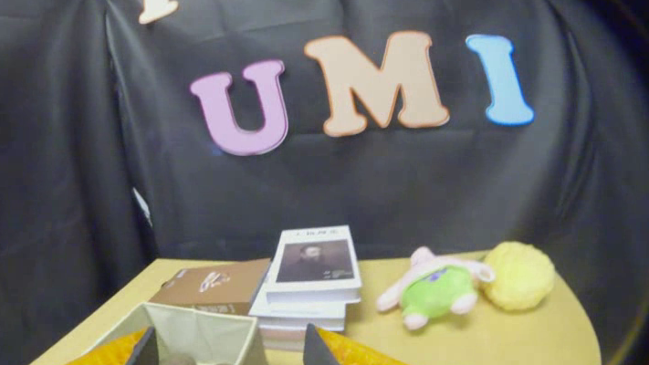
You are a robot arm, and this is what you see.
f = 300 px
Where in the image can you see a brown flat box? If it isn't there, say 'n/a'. x=210, y=287
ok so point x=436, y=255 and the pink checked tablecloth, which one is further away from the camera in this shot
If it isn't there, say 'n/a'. n/a
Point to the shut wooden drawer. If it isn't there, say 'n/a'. n/a
